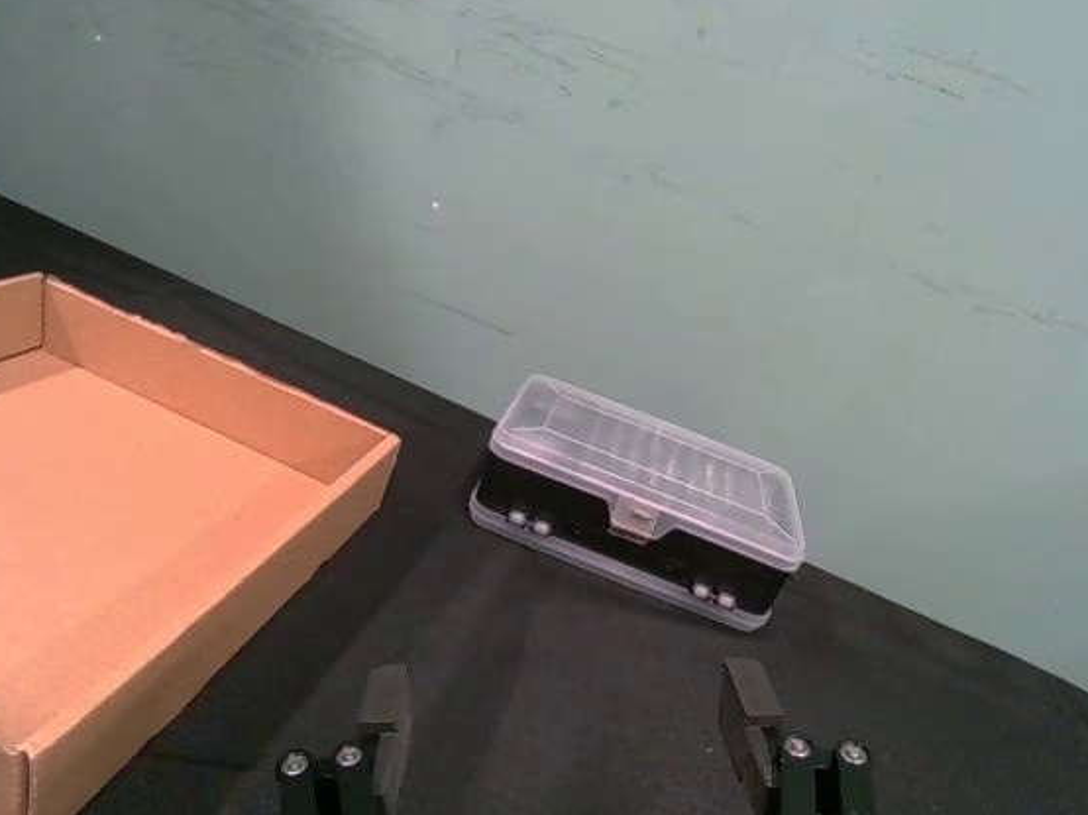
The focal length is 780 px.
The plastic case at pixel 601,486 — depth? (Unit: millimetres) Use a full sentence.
From where the picture was taken, the plastic case at pixel 601,486 is about 354 millimetres away.

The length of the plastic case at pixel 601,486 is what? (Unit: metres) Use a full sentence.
The longest side of the plastic case at pixel 601,486 is approximately 0.151 metres.

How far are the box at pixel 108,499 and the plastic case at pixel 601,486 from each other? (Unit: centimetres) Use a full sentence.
The distance of the box at pixel 108,499 from the plastic case at pixel 601,486 is about 20.8 centimetres.

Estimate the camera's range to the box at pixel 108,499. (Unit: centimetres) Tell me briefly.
The depth of the box at pixel 108,499 is 31.0 centimetres.

